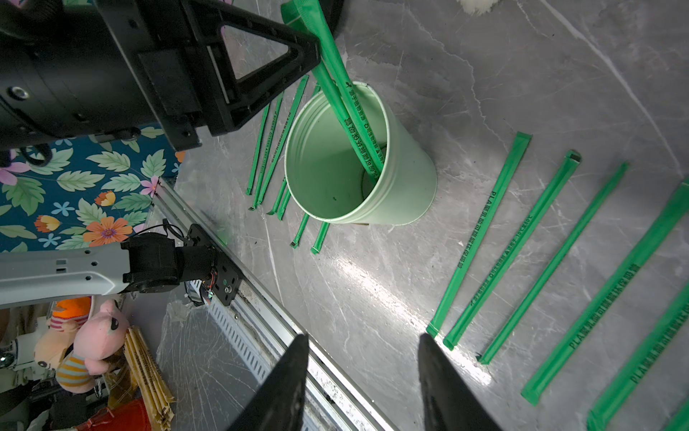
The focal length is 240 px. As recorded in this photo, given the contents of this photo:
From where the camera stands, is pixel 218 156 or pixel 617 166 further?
pixel 218 156

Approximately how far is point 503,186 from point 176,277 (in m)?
0.523

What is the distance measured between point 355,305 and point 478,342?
0.157 meters

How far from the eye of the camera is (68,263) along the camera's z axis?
33.3cm

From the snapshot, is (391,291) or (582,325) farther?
(391,291)

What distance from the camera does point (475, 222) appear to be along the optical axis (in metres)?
0.278

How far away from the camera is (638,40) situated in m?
0.224

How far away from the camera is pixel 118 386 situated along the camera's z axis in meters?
0.640

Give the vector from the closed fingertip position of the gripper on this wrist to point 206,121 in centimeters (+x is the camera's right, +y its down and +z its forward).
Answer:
(-8.7, -9.8, 4.5)

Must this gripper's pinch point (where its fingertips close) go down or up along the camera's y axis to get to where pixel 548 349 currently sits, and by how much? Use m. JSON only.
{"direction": "down", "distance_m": 0.078}

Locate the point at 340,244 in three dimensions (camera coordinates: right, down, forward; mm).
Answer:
(-21, 49, 365)

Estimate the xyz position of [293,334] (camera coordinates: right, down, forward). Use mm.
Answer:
(-100, 189, 393)

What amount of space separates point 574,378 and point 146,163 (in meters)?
0.890

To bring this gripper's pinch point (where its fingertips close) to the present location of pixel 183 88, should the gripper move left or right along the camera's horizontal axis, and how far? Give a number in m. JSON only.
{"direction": "left", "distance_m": 0.087}

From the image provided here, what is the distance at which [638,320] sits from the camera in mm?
210

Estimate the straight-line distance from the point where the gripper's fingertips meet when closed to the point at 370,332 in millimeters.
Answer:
259

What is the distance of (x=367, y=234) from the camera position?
1.131ft

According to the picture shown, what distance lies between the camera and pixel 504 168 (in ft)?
0.874

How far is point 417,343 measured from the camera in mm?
299

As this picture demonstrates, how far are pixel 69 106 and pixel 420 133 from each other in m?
0.305

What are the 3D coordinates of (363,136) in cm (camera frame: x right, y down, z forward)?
(0.7, -5.8, 20.5)

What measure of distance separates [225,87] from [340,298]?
0.961 ft

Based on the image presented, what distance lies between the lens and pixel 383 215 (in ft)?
0.718

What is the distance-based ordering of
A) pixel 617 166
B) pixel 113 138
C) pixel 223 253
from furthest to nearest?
pixel 223 253, pixel 617 166, pixel 113 138

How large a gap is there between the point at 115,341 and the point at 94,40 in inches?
31.46

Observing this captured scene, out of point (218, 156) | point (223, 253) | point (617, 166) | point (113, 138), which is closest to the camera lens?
point (113, 138)
